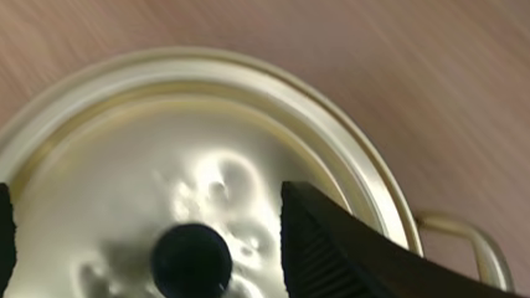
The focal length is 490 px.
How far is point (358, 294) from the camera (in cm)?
7.3
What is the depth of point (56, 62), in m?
0.272
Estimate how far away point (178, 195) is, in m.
0.179
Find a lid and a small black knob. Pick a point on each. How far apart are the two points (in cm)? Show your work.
Lid: at (145, 168), depth ~ 18.4 cm
Small black knob: at (190, 258), depth ~ 14.8 cm
Offset across the image ~ 2.8 cm
Depth offset = 18.4 - 14.8 = 3.6 cm
Distance = sqrt(offset across the image**2 + depth offset**2) = sqrt(2.8**2 + 3.6**2) = 4.6 cm
